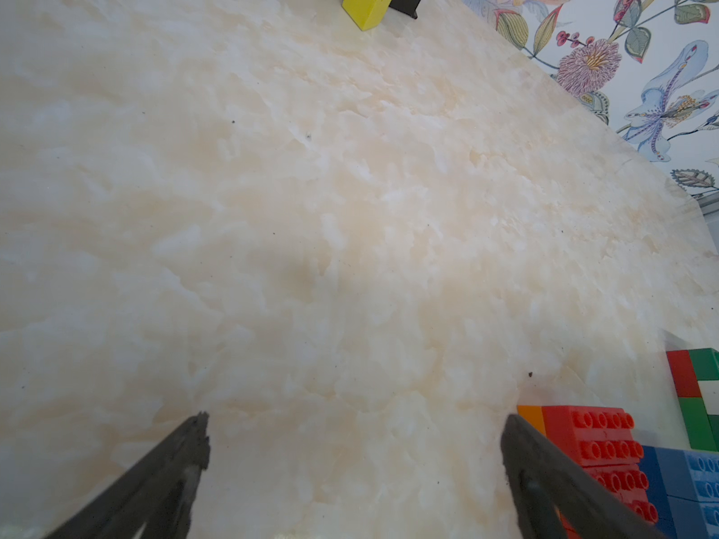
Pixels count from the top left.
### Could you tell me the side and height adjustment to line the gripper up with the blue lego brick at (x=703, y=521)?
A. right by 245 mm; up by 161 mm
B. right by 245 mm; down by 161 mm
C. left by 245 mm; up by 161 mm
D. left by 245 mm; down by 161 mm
B.

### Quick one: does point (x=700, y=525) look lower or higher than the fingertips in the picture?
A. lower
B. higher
A.

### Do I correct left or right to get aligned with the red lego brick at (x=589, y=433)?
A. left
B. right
B.

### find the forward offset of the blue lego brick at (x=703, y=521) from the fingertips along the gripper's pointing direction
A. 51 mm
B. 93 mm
A.

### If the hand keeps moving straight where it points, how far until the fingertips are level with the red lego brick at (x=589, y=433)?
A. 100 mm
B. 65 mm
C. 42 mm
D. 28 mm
B.

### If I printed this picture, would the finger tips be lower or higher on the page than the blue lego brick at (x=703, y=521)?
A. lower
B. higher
B.

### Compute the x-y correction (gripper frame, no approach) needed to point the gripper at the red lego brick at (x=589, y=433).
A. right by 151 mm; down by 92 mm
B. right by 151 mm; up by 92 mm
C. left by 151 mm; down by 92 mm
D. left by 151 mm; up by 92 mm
A.

